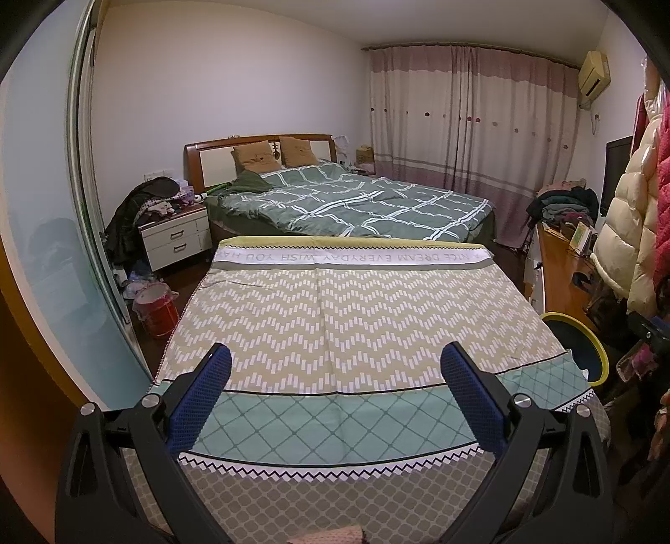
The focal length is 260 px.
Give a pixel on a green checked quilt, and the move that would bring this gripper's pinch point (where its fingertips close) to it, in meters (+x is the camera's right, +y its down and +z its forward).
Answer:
(356,201), offset (0.158, -0.525, 1.500)

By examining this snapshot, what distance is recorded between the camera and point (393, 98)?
285.5 centimetres

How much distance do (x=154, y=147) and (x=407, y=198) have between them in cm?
216.4

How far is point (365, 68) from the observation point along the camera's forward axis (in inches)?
114.70

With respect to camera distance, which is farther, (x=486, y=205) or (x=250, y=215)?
(x=486, y=205)

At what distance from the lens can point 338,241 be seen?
0.56 m

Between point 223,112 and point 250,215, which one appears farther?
point 223,112

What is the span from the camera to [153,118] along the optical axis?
4.869 feet

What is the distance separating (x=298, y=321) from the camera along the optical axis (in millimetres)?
363

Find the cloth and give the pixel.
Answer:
(356, 310)

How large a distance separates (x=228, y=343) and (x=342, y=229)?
3.000 ft

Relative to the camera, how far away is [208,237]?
1.95 meters

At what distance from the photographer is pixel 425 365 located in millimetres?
293

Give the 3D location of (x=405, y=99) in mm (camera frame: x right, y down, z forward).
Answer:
(978, -2364, 2749)

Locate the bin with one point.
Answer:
(586, 334)

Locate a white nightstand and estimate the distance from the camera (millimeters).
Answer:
(175, 238), 1714 millimeters

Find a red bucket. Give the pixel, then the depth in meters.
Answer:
(156,311), 1.175 meters

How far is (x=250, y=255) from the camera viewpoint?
0.52 metres

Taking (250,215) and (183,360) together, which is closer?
(183,360)

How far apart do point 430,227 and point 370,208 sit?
0.43 metres

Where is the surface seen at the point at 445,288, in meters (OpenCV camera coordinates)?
(0.213, 0.023, 0.451)

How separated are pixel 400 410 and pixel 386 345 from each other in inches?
4.00
